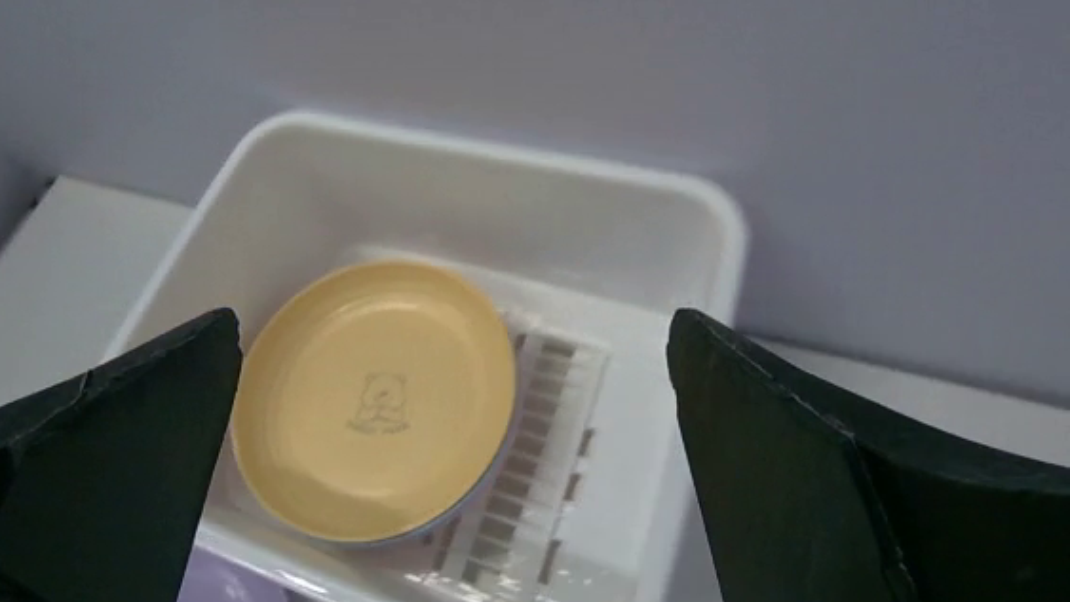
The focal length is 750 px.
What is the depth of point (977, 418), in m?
0.485
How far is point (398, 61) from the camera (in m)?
0.439
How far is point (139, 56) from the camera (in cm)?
53.4
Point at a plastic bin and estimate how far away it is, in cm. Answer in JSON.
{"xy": [540, 587], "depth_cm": 46.8}
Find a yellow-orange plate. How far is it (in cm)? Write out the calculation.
Location: (375, 405)
Edge pixels: (373, 264), (373, 542)
Size in the image = 542 - 264 = 278 px
Physical size: about 19.4 cm
Depth = focal length * physical size / size in the image = 750 * 19.4 / 278 = 52.3 cm
